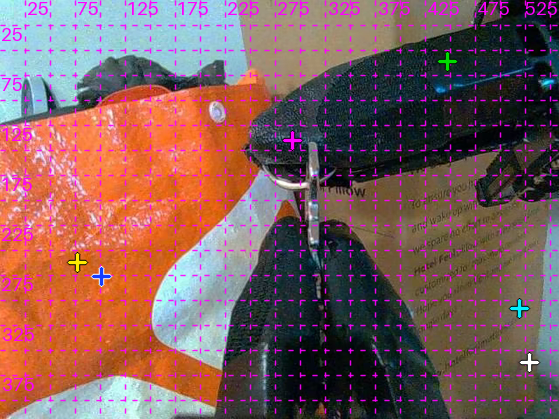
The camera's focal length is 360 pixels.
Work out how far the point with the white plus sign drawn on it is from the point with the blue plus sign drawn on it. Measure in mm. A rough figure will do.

385 millimeters

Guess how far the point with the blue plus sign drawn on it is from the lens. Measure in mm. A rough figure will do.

165 millimeters

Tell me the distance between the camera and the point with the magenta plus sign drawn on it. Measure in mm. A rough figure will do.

85 millimeters

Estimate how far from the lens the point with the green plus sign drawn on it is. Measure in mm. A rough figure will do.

79 millimeters

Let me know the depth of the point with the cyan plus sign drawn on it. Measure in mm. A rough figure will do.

301 millimeters

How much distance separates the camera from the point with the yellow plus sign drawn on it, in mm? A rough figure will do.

160 millimeters

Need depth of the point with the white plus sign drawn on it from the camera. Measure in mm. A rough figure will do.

339 millimeters

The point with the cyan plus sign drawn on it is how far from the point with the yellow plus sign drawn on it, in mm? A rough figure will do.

333 millimeters

